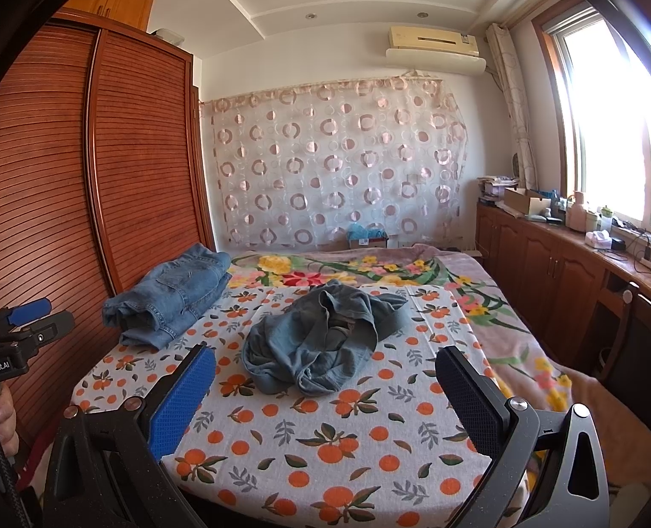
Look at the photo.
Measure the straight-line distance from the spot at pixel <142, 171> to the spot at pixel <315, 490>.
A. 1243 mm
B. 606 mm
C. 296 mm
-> A
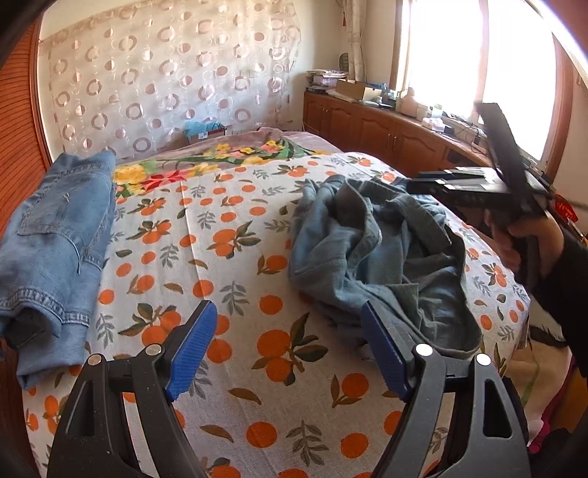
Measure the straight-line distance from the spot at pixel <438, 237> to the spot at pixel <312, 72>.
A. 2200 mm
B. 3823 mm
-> A
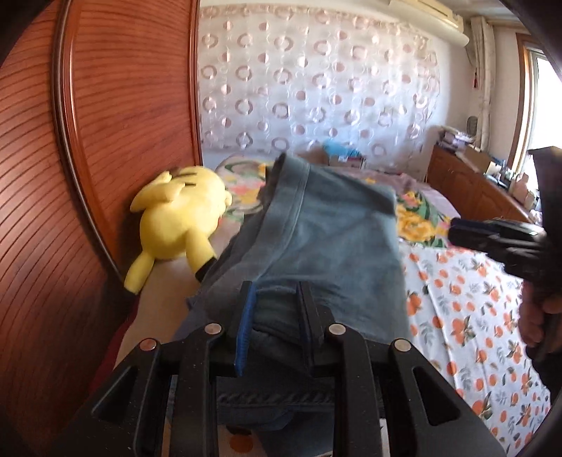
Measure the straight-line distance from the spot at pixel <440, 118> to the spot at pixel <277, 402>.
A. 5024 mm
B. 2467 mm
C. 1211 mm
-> B
